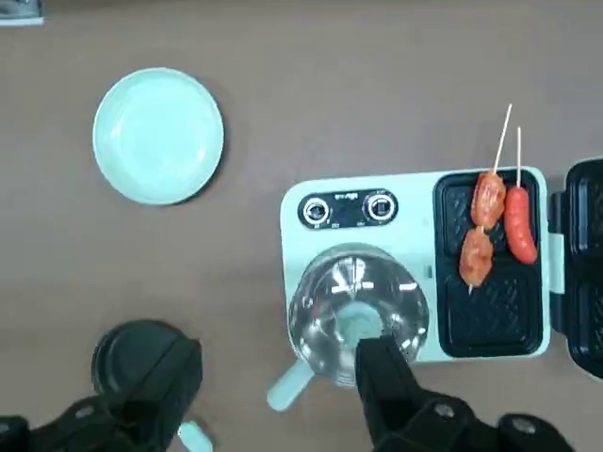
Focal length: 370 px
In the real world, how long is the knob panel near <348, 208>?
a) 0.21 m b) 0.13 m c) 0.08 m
b
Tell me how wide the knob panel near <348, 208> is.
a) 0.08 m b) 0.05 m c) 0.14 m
b
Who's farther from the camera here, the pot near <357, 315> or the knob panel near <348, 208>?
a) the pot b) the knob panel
b
